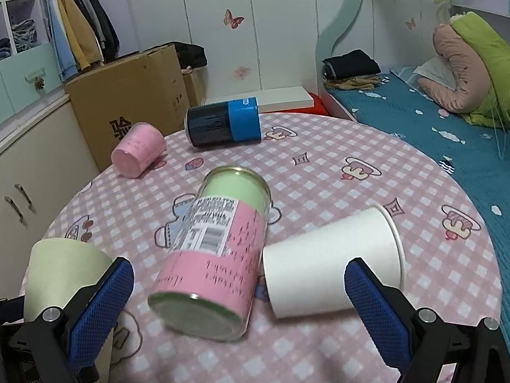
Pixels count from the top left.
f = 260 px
Point to a white paper cup, then give the depth in cm.
(332,263), 15.1 cm

